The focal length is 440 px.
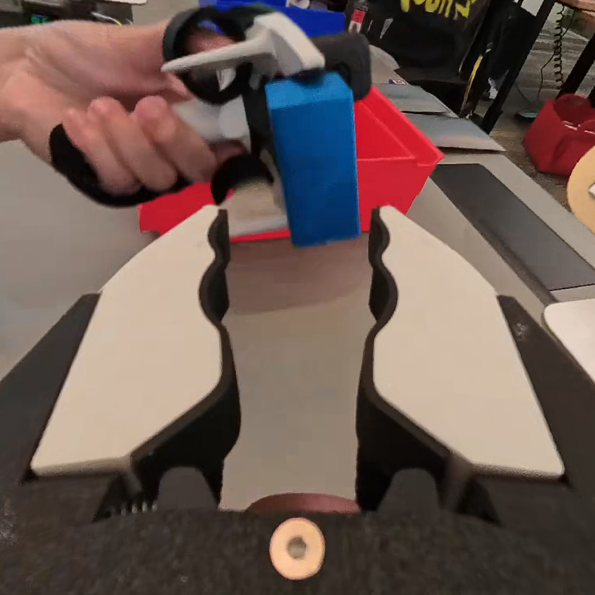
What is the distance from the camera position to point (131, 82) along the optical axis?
0.747 ft

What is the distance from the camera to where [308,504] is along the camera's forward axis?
287 mm

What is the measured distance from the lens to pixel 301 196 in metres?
0.170

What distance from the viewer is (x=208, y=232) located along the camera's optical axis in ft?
0.362

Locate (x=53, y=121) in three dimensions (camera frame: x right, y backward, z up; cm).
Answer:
(-13.1, -22.8, 9.6)

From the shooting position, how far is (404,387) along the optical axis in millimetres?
75

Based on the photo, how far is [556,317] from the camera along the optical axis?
44.6 cm

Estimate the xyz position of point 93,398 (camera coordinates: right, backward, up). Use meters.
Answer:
(-0.032, -0.073, -0.015)

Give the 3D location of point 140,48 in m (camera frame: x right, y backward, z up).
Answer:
(-0.082, -0.215, 0.131)

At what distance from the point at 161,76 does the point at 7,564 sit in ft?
0.763

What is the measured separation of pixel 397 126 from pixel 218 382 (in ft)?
1.590

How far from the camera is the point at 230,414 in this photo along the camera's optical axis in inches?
3.10

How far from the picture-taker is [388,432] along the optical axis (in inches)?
2.89

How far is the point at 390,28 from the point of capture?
106.7 centimetres
